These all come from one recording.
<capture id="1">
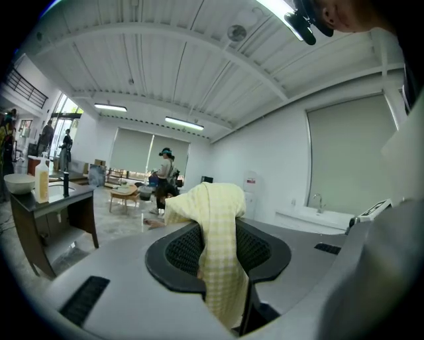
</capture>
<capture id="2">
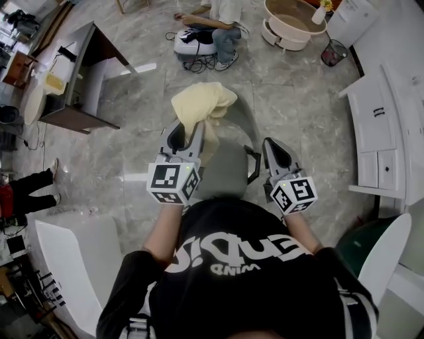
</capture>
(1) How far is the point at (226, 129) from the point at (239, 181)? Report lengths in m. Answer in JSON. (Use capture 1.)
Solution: {"result_m": 1.95}
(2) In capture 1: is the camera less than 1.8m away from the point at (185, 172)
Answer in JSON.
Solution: {"result": false}
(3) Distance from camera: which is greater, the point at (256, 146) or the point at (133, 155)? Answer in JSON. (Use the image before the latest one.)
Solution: {"result": "point at (133, 155)"}
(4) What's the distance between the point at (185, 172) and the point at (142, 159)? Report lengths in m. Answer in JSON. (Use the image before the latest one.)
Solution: {"result_m": 1.82}
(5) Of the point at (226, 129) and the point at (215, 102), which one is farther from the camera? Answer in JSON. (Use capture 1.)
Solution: {"result": "point at (226, 129)"}
